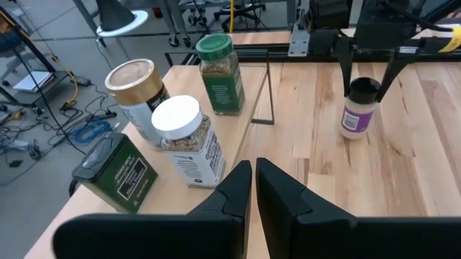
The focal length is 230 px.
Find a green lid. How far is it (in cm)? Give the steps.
Pixel: (213, 47)
Opposite edges: (197, 51), (231, 42)
Size in pixels = √((231 - 197)² + (51 - 42)²) = 35 px
Physical size ≈ 4.2 cm
Depth = focal length × physical size / size in pixels = 230 × 4.2 / 35 = 27.6 cm
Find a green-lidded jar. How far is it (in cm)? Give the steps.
Pixel: (220, 69)
Opposite edges: (213, 35), (228, 114)
Size in pixels = √((228 - 213)² + (114 - 35)²) = 80 px
Physical size ≈ 11.0 cm
Depth = focal length × physical size / size in pixels = 230 × 11.0 / 80 = 31.6 cm
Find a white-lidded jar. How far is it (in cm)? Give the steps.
Pixel: (191, 146)
Opposite edges: (166, 153), (215, 132)
Size in pixels = √((215 - 166)² + (153 - 132)²) = 53 px
Physical size ≈ 5.3 cm
Depth = focal length × physical size / size in pixels = 230 × 5.3 / 53 = 23.0 cm
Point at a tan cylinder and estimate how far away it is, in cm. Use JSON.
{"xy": [135, 85], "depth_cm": 24.6}
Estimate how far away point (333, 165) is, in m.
0.424
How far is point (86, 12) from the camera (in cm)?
294.8
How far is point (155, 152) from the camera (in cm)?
32.5
